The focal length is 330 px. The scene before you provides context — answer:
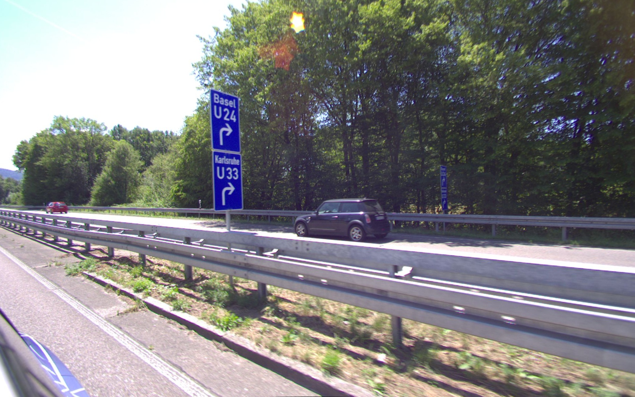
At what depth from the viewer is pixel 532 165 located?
1510cm

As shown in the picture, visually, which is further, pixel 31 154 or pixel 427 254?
pixel 31 154

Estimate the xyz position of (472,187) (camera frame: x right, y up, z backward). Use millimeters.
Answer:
(7082, 437, -14631)

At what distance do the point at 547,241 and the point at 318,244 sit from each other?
7.07 meters

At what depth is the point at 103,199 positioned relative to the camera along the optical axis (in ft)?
159

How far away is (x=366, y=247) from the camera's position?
9840 millimetres

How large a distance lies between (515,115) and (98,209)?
4360 cm

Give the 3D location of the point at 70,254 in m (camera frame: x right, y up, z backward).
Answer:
(-6.61, -1.51, -9.00)

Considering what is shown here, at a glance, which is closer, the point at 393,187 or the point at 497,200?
the point at 497,200

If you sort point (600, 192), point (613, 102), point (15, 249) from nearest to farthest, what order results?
point (15, 249)
point (613, 102)
point (600, 192)

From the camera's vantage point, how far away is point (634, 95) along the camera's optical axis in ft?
33.2

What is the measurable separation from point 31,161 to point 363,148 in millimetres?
74462

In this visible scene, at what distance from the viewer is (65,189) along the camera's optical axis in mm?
61791

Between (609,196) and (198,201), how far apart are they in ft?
88.5

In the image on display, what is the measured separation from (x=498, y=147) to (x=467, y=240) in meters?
4.61

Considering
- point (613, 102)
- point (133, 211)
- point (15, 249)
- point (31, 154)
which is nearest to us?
point (15, 249)

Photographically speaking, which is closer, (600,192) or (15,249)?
(15,249)

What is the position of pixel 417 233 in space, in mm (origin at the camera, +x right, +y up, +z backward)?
(3000, -997, -9394)

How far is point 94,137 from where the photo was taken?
6069 centimetres

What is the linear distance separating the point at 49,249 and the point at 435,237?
11943 mm

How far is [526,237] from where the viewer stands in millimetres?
12448

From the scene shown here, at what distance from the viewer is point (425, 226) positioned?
30.2ft

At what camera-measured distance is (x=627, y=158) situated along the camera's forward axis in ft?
40.9
